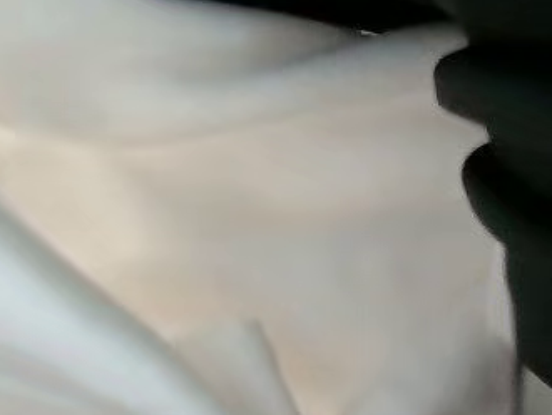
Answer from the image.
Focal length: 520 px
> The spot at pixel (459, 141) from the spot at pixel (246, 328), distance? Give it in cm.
4.1cm
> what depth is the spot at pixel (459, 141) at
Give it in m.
0.070m
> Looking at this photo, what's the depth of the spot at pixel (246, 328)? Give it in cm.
7.9cm
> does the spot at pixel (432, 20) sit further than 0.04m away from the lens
yes
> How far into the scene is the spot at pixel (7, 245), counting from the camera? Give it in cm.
7.0cm
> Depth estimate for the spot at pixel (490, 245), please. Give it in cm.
6.9cm
